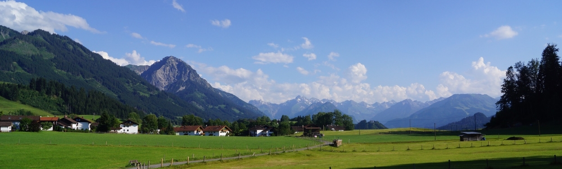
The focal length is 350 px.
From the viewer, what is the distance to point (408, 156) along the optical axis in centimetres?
5197

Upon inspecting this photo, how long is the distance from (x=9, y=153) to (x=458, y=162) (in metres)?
57.9

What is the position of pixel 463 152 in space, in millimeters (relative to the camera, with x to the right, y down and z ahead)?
(28074, 10425, 54125)

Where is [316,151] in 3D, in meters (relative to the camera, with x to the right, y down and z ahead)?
(6.56, 12.54, 65.62)

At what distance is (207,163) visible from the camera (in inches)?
1735

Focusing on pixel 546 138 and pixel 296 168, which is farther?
pixel 546 138

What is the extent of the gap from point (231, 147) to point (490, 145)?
5078 centimetres

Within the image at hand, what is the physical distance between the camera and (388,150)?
66500 mm

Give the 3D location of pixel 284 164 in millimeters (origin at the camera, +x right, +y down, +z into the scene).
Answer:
(404, 10456, 45906)

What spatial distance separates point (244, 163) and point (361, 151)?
27232 millimetres

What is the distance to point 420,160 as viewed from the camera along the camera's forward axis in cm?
4444

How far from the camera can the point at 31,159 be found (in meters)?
42.9

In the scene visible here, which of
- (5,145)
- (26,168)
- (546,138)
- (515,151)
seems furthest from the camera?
(546,138)

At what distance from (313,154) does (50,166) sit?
1508 inches

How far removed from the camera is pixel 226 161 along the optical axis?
46750mm

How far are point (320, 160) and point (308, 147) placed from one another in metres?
24.1

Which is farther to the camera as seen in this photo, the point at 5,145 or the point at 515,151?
the point at 5,145

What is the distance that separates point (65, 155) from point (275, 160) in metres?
29.3

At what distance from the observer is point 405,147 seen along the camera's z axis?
7288 cm

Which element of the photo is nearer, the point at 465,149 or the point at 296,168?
the point at 296,168

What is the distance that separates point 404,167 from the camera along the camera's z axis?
36.6 m

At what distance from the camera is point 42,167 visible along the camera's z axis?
37031mm

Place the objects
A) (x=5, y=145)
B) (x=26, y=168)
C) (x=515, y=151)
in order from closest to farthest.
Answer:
(x=26, y=168) < (x=515, y=151) < (x=5, y=145)
